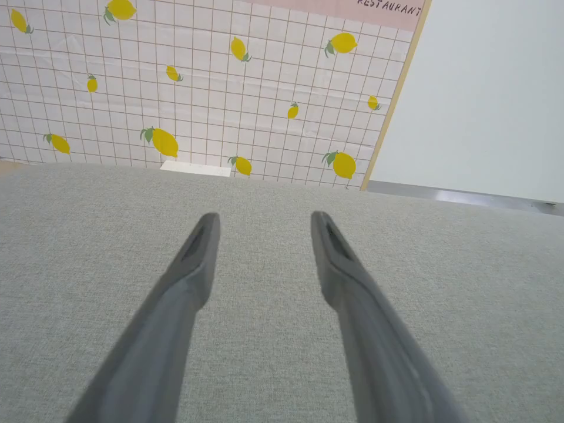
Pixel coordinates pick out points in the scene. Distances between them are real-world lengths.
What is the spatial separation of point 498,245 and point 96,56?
97.7 cm

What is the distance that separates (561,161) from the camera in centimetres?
125.8

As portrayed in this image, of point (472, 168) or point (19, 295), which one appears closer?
point (19, 295)

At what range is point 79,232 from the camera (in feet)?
0.892

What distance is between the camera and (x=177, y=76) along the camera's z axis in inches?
30.49

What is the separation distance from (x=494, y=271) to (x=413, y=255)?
9.1 centimetres

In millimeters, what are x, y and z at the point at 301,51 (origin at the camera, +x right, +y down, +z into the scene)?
(53, -439, 779)

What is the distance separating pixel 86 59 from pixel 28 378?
862 millimetres

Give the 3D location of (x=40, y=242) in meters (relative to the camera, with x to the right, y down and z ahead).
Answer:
(-0.233, 0.030, 0.252)

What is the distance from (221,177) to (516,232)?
0.438 metres

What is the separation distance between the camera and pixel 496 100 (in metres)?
1.086

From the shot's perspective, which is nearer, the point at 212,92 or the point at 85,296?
the point at 85,296

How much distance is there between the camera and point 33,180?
0.349 m

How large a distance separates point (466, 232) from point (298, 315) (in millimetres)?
291

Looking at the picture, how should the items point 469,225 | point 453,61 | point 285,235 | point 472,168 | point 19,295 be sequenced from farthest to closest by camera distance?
point 472,168 > point 453,61 > point 469,225 > point 285,235 > point 19,295

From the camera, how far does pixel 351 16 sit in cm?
74.6

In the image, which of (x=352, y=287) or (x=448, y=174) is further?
(x=448, y=174)

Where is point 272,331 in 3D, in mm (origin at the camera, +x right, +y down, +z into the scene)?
(-7, 91, 220)

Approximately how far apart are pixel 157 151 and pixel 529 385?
0.947m

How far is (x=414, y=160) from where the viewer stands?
119.4 cm

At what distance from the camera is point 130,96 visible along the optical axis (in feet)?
2.590

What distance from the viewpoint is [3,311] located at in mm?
190

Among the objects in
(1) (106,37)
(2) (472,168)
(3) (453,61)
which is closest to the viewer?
(1) (106,37)
